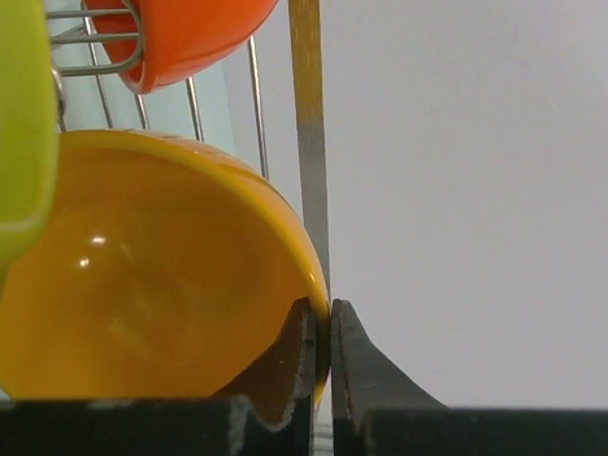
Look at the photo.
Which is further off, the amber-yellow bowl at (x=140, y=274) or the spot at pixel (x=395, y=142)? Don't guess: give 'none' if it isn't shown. the spot at pixel (x=395, y=142)
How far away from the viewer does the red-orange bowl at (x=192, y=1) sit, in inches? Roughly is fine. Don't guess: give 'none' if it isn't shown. about 5 inches
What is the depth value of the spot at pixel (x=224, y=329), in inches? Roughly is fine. about 7 inches
